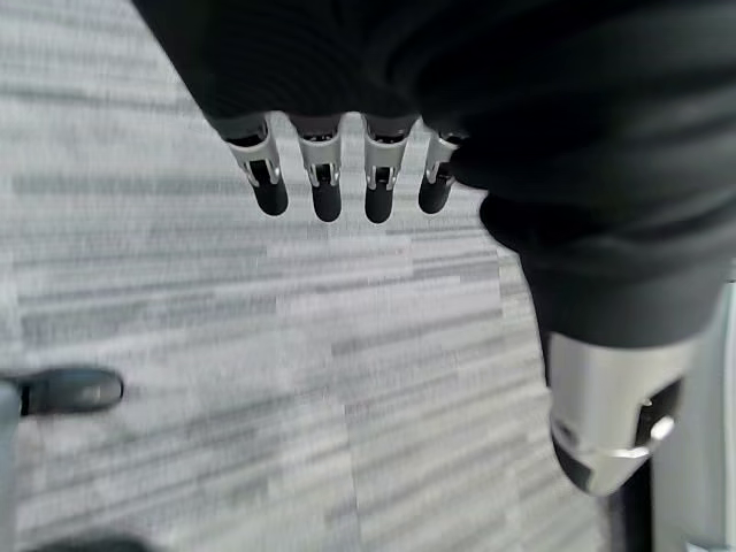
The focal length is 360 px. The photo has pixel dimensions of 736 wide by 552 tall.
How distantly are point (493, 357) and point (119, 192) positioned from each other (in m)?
0.839

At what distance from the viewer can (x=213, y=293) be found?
23.45 inches

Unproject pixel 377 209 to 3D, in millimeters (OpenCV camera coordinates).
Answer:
(1, -48, 196)

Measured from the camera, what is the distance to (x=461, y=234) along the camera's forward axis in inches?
33.81

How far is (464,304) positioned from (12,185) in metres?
0.819

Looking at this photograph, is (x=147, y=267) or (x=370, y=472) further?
(x=370, y=472)

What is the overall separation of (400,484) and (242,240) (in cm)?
59.5

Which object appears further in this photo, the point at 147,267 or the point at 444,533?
the point at 444,533

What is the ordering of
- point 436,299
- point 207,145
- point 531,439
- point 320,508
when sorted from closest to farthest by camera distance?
1. point 207,145
2. point 320,508
3. point 436,299
4. point 531,439

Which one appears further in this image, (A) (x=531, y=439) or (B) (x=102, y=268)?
(A) (x=531, y=439)

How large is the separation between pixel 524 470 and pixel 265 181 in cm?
107.2

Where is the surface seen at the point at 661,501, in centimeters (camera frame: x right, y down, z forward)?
(76.7, 55.0, 96.7)

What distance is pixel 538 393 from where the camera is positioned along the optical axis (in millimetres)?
996

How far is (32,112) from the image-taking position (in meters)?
0.489

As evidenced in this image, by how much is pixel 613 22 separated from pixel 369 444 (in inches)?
30.65

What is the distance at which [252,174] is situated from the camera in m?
0.126

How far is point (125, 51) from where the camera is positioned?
1.763 ft

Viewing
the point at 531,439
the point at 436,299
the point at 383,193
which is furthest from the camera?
the point at 531,439

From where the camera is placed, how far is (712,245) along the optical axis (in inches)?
1.72

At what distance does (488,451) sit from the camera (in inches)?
35.62

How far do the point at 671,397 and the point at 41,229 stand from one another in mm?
678

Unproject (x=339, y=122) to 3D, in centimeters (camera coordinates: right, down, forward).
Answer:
(-1.3, -6.4, 13.2)

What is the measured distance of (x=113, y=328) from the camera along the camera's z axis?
0.531 metres
